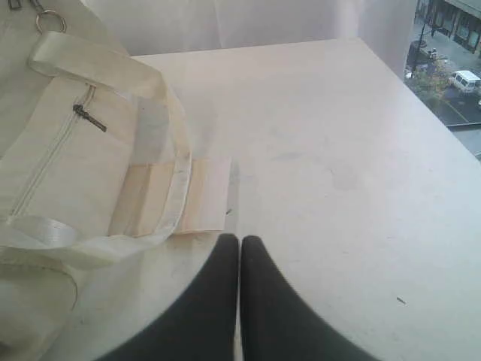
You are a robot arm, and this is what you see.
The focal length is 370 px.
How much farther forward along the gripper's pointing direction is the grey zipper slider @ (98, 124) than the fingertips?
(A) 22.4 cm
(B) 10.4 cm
(A) 22.4 cm
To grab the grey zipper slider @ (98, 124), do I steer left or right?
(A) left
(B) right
(A) left
